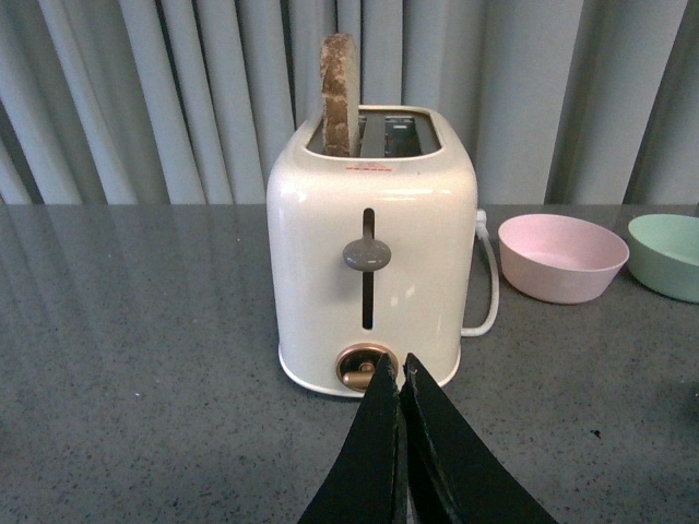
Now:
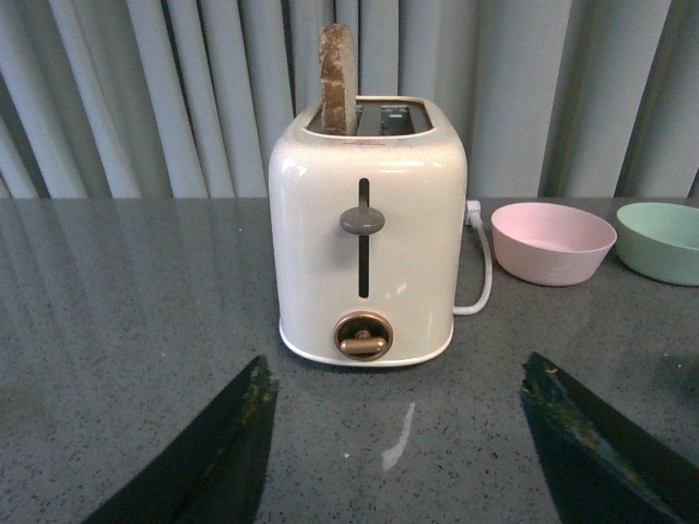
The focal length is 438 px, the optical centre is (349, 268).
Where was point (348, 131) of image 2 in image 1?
[351, 147]
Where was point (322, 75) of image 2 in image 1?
[324, 89]
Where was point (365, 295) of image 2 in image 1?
[369, 327]
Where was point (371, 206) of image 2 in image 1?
[376, 238]
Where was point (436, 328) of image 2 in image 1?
[442, 359]
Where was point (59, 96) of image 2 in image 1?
[51, 100]
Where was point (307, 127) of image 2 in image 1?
[307, 145]
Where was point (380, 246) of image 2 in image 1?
[385, 277]
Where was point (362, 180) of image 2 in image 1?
[366, 210]
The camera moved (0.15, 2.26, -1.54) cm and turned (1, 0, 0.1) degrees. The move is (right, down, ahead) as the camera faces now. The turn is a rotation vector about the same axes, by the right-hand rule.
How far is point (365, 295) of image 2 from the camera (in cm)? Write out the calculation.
Same point in image 1: (369, 327)
Lens distortion: small
Without the rotation = (369, 327) rotated by (-1, 0, -0.1) degrees = (369, 335)
Parallax in y = 335 - 295 = 40 px
Pixels from centre = 335 - 268 = 67 px
Depth = (focal length · move down - pixels from centre · move ahead) / parallax = (438 · 2.26 - 67 · (-1.54)) / 40 = (989.88 - (-103.18)) / 40 = 1093.06 / 40 = 27.3 cm
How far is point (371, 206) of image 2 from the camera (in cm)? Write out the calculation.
Same point in image 1: (376, 238)
Lens distortion: small
Without the rotation = (376, 238) rotated by (-1, 0, -0.1) degrees = (376, 246)
Parallax in y = 246 - 206 = 40 px
Pixels from centre = 246 - 268 = -22 px
Depth = (focal length · move down - pixels from centre · move ahead) / parallax = (438 · 2.26 - (-22) · (-1.54)) / 40 = (989.88 - 33.88) / 40 = 956 / 40 = 23.9 cm
